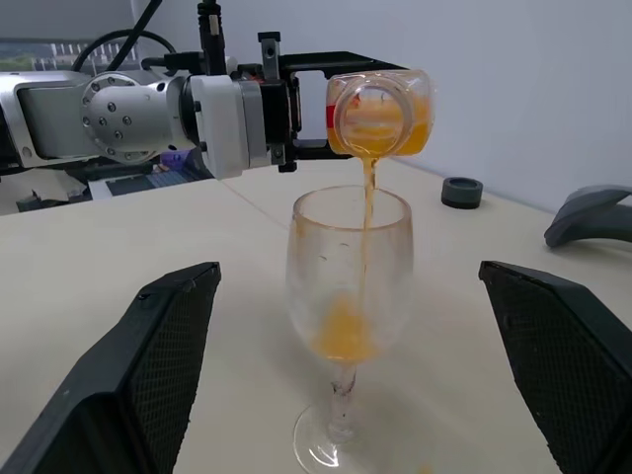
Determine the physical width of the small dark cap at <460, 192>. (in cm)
That'd be about 5.8 cm.
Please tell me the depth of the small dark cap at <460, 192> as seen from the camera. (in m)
That's 0.577 m.
